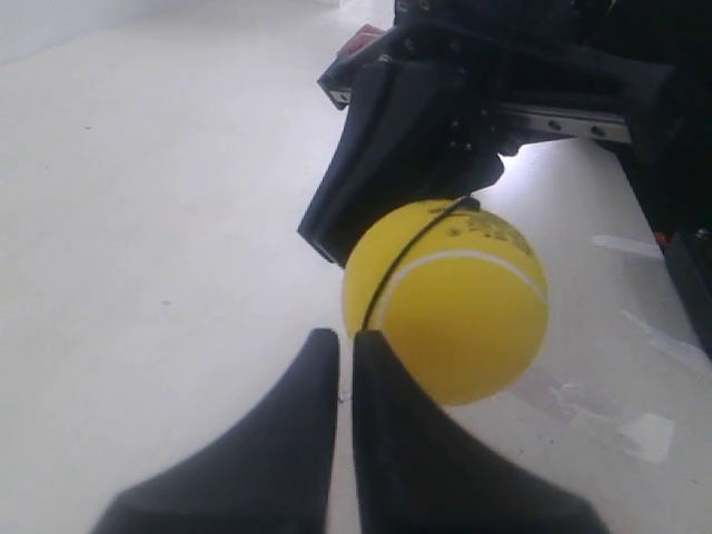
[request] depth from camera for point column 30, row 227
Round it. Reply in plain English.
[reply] The estimated depth of point column 30, row 227 from the camera is 39 cm.
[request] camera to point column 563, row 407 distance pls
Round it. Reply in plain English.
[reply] The z-distance from the camera to point column 563, row 407 is 31 cm.
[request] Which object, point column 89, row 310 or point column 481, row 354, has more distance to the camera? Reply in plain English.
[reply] In this photo, of point column 89, row 310 and point column 481, row 354, the more distant one is point column 89, row 310.
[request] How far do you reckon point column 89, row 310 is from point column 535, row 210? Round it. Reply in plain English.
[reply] The distance of point column 89, row 310 from point column 535, row 210 is about 37 cm.
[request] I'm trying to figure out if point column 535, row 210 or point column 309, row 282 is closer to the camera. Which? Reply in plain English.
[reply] Measured from the camera, the closer of point column 535, row 210 and point column 309, row 282 is point column 309, row 282.
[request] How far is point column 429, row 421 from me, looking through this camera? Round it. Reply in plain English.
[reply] The camera sees point column 429, row 421 at a depth of 8 cm.
